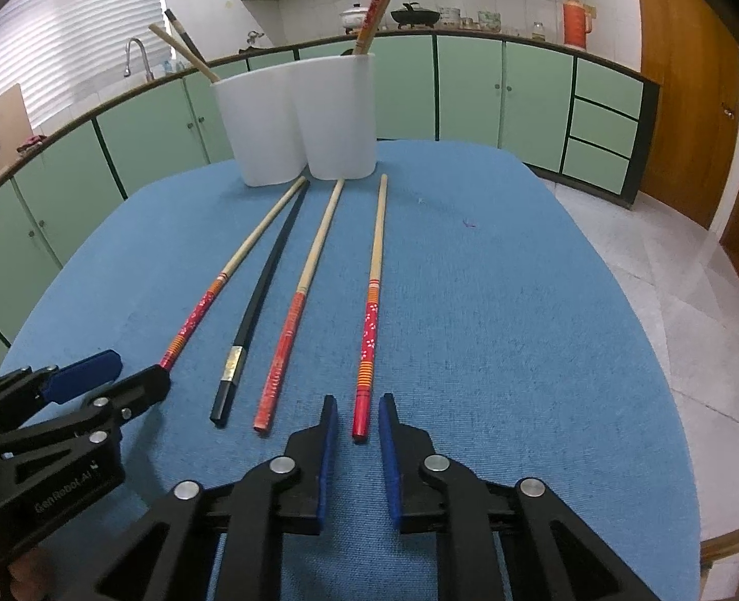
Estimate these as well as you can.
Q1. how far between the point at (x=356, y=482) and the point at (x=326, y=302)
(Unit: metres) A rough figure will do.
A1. 0.10 metres

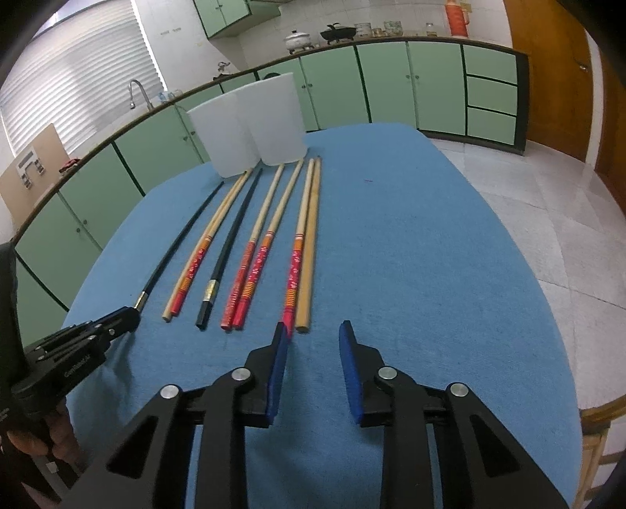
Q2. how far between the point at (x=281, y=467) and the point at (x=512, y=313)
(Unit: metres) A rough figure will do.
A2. 0.15 metres

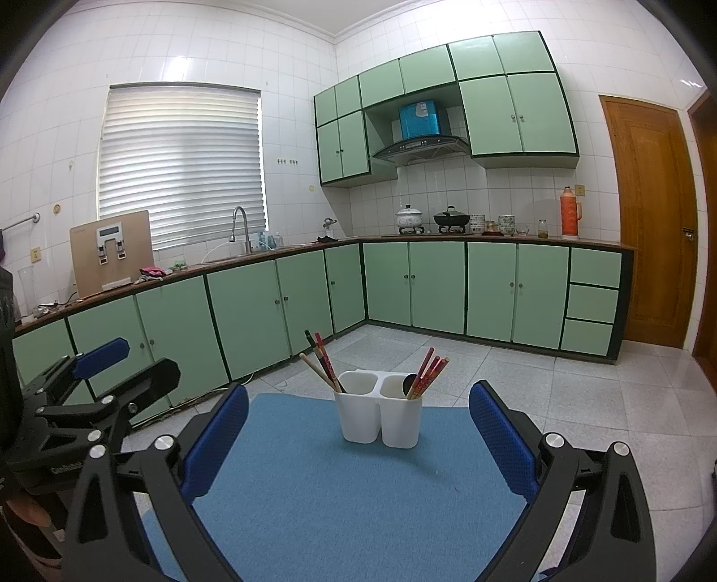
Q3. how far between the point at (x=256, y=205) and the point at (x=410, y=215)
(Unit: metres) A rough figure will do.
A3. 1.29 metres

